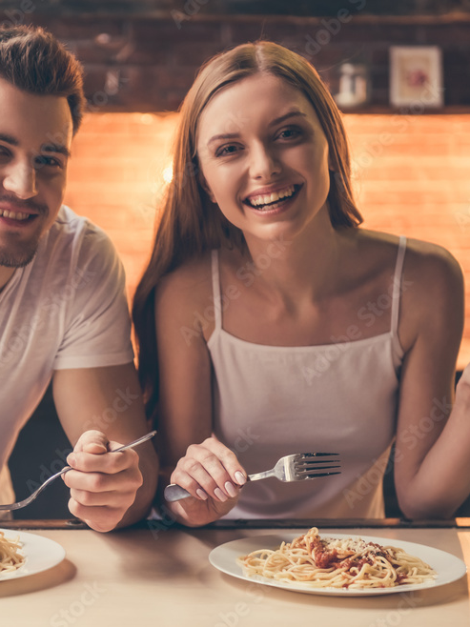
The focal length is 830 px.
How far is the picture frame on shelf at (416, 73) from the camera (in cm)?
397.5
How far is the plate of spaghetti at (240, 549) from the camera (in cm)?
116.9
